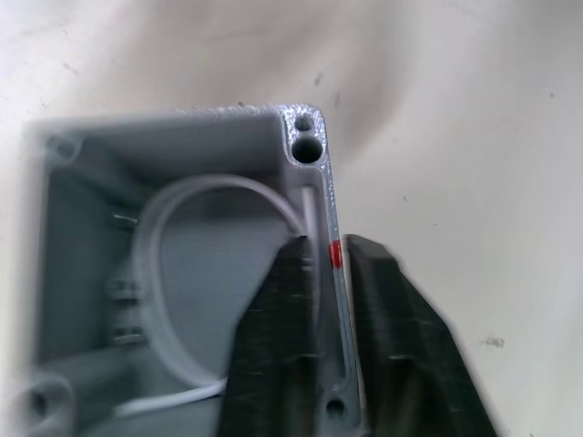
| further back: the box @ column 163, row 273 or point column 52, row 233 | the box @ column 163, row 273 |
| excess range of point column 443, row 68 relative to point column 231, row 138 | 44 mm |
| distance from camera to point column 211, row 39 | 141 mm |
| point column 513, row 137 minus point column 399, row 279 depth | 56 mm |
